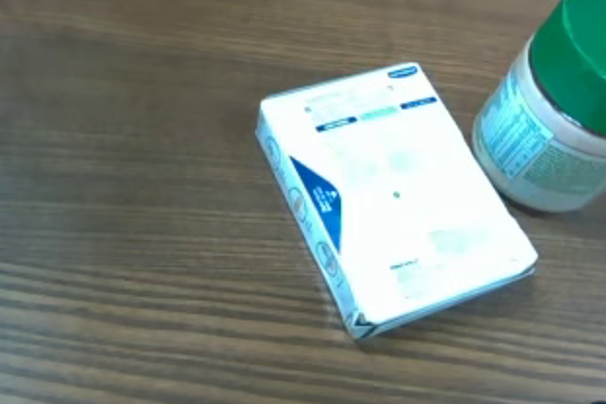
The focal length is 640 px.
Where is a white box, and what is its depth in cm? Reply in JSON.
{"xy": [416, 241], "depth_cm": 24.9}
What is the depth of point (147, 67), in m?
0.306
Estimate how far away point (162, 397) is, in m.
0.235
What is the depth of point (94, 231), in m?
0.263
